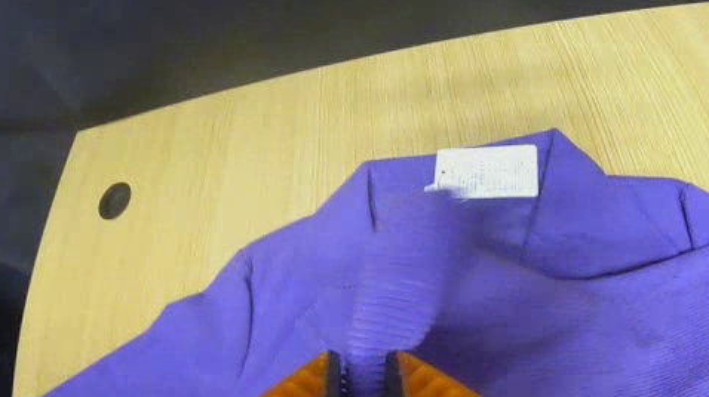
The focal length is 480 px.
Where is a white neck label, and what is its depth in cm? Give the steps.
Position in the image: (487, 172)
Edges: (434, 174), (537, 170)
Size in the image = sqrt((537 - 434)**2 + (174 - 170)**2) = 103 px
Physical size ~ 8.5 cm
Depth = focal length * physical size / size in the image = 480 * 8.5 / 103 = 39.6 cm
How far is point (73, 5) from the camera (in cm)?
35.6
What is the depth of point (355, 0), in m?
0.405
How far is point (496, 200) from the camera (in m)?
0.366
